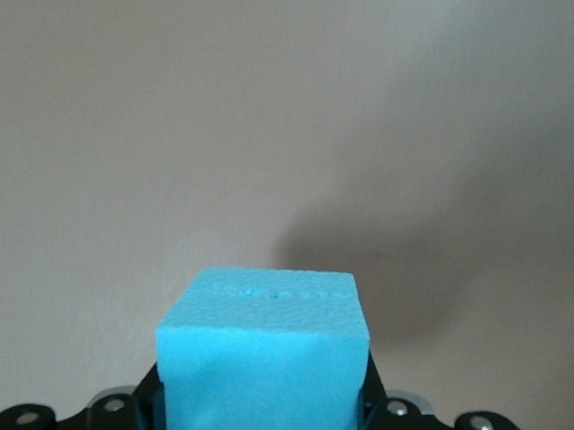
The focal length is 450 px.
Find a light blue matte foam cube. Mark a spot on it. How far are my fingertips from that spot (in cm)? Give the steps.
Where the fingertips would meet: at (268, 379), depth ≈ 16.4 cm
Light blue matte foam cube: at (263, 349), depth ≈ 12.3 cm
Ahead = object depth − fingertip depth = 12.3 − 16.4 = -4.1 cm
Right of the fingertips ≈ 0.1 cm
Down from the fingertips ≈ -2.4 cm
Total distance = √(ahead² + right² + down²) = √((-4.1)² + 0.1² + (-2.4)²) = 4.8 cm
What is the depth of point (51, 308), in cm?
24.8
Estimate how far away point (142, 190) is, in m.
0.24
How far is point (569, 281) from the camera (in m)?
0.22
